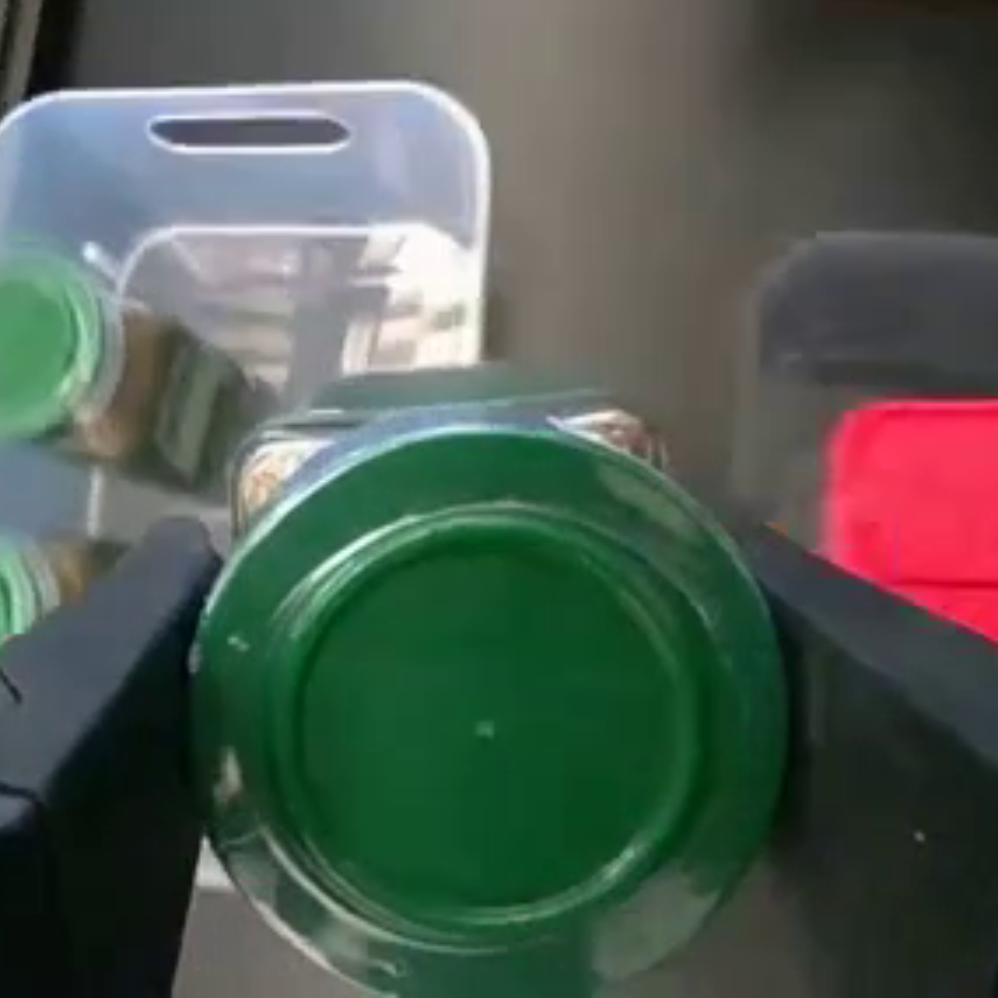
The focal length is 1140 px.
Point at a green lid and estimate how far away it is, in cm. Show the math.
Pixel: (15, 355)
Edge pixels: (19, 257), (19, 435)
Apparent size = 435 − 257 = 178 px
Actual size ≈ 4.2 cm
Distance from the camera = focal length × actual size / apparent size = 1140 × 4.2 / 178 = 26.9 cm
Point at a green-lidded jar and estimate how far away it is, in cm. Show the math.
Pixel: (491, 670)
Edge pixels: (194, 695), (782, 695)
Apparent size = 782 − 194 = 588 px
Actual size ≈ 4.2 cm
Distance from the camera = focal length × actual size / apparent size = 1140 × 4.2 / 588 = 8.1 cm
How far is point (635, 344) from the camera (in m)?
0.35
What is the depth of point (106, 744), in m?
0.07
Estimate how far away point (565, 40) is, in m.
0.38
